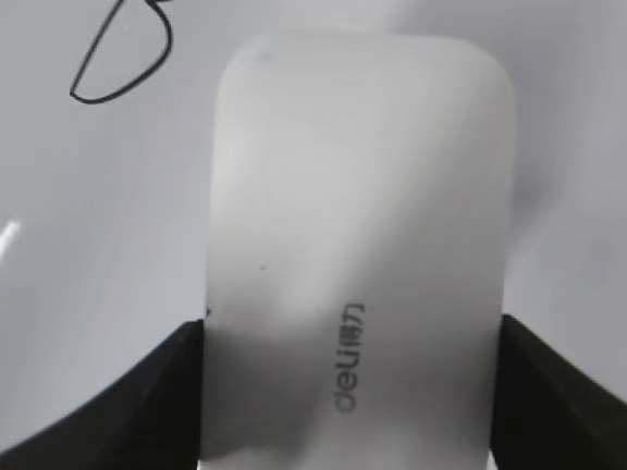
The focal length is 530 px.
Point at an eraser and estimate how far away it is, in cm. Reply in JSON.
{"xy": [359, 250], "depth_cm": 10.4}
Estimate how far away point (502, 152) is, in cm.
10.6
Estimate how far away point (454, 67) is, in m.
0.105
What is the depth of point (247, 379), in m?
0.106
